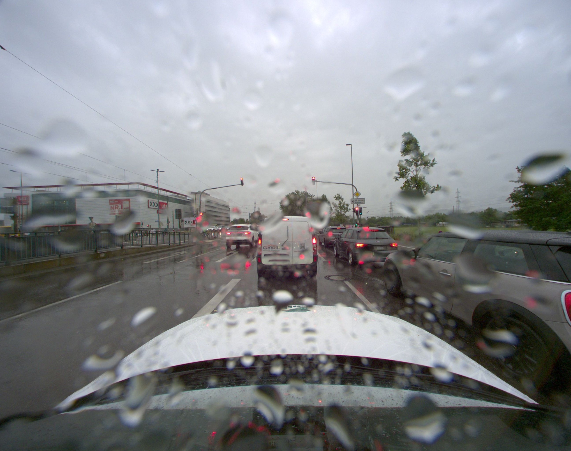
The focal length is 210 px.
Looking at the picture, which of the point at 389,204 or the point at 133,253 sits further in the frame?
the point at 389,204

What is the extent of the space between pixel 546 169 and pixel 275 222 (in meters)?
44.9

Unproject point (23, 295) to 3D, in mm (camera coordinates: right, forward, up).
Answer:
(-8336, 6703, -2219)

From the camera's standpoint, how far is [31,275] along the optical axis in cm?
648

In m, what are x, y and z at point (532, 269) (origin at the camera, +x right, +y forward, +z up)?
(2.32, 2.04, -0.42)

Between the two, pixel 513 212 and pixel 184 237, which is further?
pixel 513 212

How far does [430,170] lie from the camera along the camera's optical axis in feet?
55.8

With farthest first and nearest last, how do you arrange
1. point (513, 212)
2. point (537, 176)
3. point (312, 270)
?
point (513, 212) > point (537, 176) > point (312, 270)

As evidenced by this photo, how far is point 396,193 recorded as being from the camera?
21592 millimetres

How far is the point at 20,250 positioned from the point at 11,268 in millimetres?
587

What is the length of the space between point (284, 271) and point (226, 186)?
1946 cm

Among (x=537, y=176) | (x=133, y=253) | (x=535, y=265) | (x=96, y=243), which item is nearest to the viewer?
(x=535, y=265)

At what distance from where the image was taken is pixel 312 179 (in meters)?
22.9

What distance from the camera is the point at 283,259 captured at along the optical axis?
582 cm

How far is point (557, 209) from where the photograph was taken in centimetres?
2890

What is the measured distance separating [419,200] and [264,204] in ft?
49.7

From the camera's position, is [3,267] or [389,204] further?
[389,204]

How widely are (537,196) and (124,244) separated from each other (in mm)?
47161

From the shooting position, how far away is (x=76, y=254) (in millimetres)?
8481

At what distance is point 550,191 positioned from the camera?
27.3 metres

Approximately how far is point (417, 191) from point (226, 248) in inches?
615

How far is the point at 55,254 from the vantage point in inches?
304

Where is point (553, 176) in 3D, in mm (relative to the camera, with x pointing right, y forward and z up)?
(36080, 29240, 6444)
